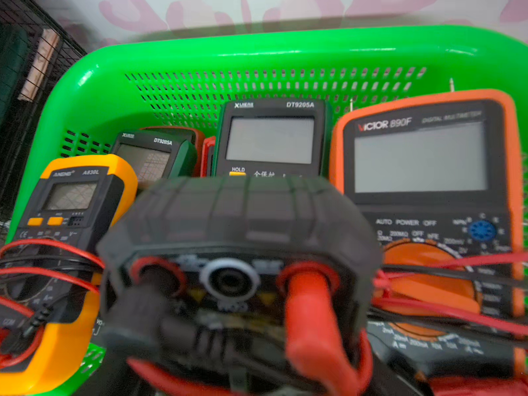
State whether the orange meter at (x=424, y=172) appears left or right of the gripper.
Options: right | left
right
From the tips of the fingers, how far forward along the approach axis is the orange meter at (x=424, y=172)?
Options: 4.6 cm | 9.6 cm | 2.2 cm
4.6 cm
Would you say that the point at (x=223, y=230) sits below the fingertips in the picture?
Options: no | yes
no
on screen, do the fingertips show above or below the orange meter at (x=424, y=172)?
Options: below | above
below
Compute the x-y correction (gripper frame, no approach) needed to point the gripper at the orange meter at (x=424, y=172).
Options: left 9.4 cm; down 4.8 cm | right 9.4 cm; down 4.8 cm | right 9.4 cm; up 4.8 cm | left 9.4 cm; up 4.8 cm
right 9.4 cm; up 4.8 cm
